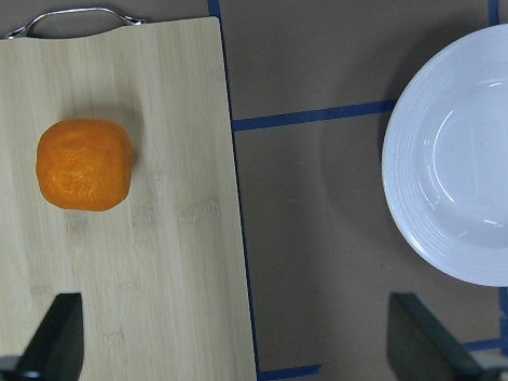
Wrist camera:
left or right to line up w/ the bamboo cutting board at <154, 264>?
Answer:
left
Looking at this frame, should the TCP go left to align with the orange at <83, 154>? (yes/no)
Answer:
yes
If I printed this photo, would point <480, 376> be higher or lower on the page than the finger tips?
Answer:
lower
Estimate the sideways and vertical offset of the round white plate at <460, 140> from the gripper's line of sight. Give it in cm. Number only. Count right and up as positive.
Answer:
(+22.1, +1.3)
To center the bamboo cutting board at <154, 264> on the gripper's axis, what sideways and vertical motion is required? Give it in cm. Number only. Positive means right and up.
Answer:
(-4.8, -9.5)
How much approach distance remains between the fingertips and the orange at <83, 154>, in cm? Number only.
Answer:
20.1
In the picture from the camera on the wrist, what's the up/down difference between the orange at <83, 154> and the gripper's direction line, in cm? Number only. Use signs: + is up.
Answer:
+1.5
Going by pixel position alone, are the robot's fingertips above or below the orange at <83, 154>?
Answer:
below
